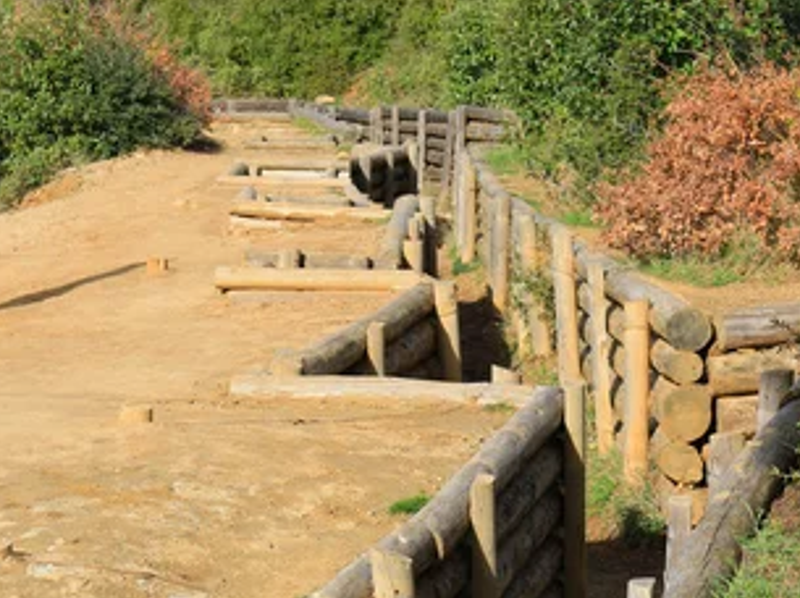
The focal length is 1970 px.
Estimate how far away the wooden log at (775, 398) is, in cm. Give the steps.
Endpoints: (770, 368), (760, 431)
Physical size ≈ 34.4 cm
Size in the image = √((770 - 760)² + (431 - 368)²) = 64 px
Distance from the camera = focal length · physical size / size in the image = 1970 · 34.4 / 64 = 1058.9 cm
